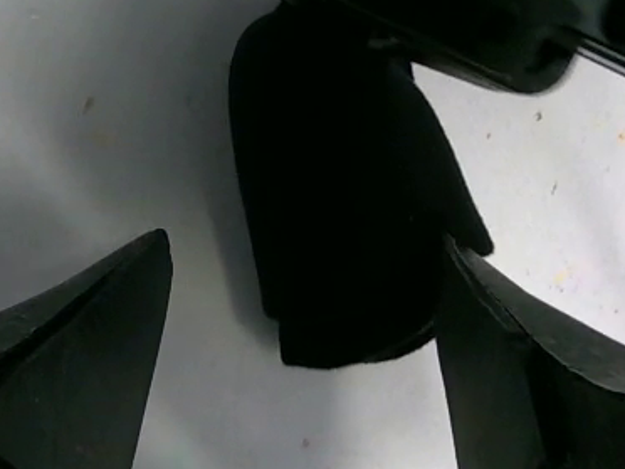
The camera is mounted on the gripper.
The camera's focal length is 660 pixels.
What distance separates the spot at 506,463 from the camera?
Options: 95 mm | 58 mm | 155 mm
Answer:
95 mm
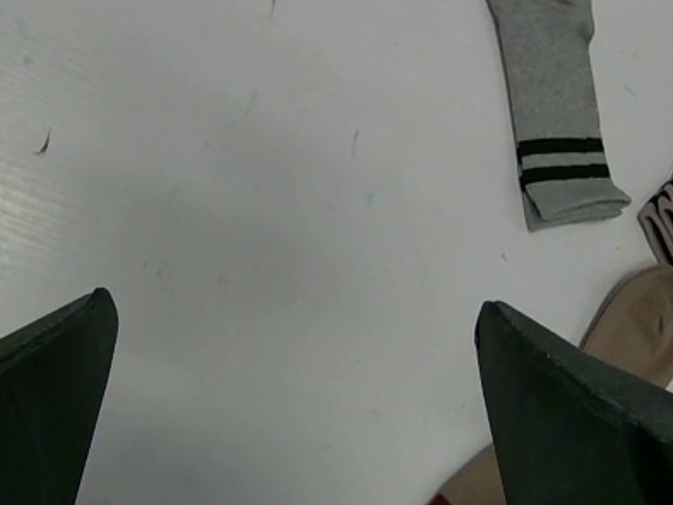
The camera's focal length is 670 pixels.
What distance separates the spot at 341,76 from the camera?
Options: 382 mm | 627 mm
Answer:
382 mm
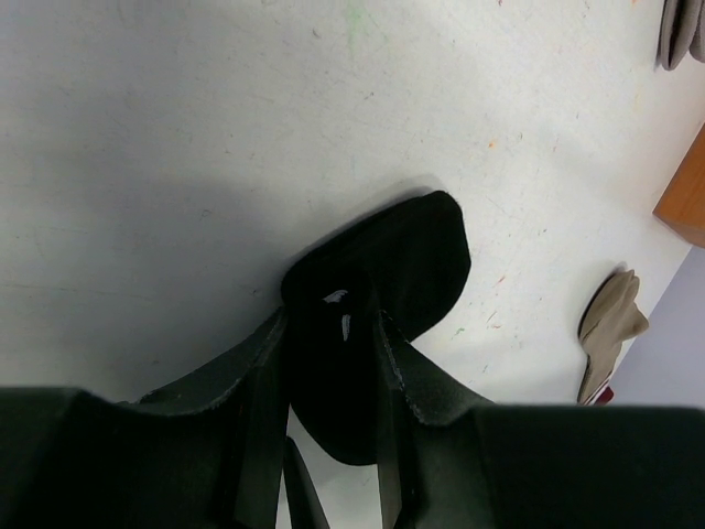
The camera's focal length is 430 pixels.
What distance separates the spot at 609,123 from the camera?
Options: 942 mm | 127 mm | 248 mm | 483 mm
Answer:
248 mm
